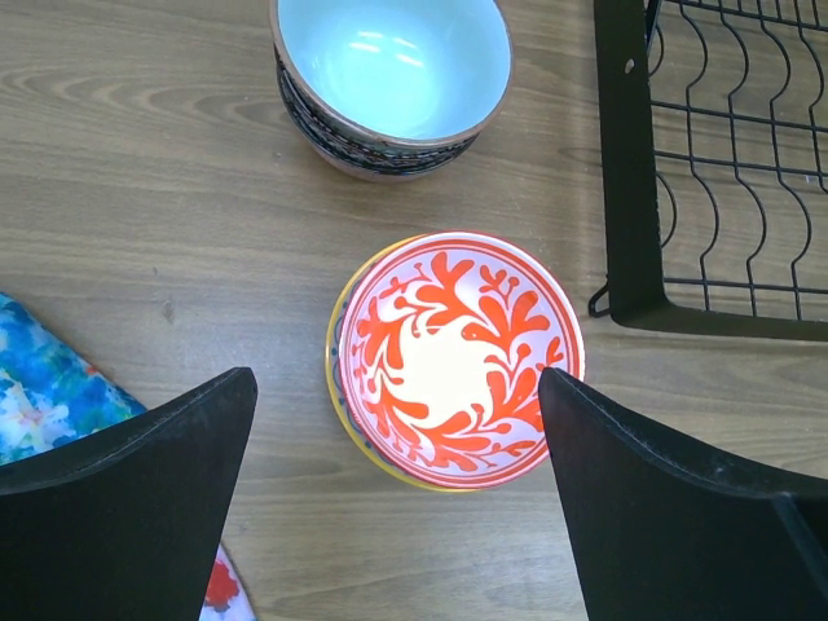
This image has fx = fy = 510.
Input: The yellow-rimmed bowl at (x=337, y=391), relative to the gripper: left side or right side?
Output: Left
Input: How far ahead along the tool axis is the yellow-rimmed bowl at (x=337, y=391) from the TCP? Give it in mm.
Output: 36 millimetres
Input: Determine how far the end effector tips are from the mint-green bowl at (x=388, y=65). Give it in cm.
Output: 20 centimetres
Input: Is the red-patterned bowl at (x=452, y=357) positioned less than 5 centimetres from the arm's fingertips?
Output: No
